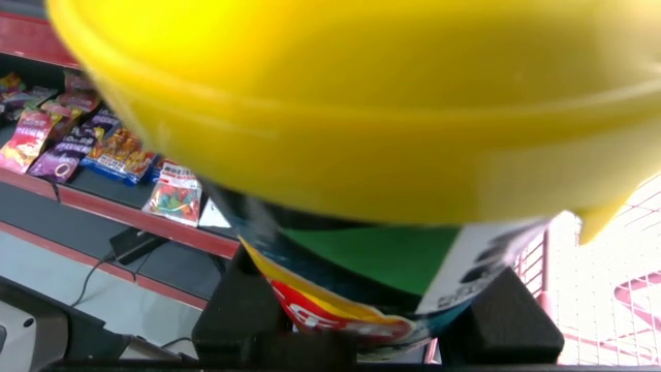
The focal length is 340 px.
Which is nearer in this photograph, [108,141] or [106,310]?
[108,141]

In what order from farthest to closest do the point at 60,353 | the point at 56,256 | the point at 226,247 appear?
the point at 56,256, the point at 226,247, the point at 60,353

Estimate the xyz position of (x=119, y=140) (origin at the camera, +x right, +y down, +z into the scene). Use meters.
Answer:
(-0.469, -0.104, 0.764)

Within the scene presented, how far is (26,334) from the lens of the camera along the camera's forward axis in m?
0.282

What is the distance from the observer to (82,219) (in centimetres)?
113.6

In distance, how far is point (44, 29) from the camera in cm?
32.5

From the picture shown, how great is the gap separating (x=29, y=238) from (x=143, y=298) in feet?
1.437

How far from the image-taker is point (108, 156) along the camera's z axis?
2.425 ft

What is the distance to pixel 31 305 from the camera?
0.301 m

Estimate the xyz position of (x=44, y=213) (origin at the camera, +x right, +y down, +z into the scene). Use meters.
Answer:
(-0.958, 0.093, 1.152)

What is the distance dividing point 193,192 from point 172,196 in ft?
0.139

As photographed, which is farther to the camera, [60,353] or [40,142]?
[40,142]

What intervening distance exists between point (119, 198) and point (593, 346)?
0.799 m

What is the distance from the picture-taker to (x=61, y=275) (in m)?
1.146

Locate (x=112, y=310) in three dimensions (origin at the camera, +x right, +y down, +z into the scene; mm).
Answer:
(-707, 411, 1115)

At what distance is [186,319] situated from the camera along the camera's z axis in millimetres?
1082

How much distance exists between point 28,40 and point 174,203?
384 mm

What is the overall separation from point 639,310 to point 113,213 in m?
0.868

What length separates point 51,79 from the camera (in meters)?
0.952

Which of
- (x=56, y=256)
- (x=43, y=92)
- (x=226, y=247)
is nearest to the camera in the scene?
(x=226, y=247)

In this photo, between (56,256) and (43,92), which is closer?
(43,92)

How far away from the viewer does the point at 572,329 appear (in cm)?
32.6
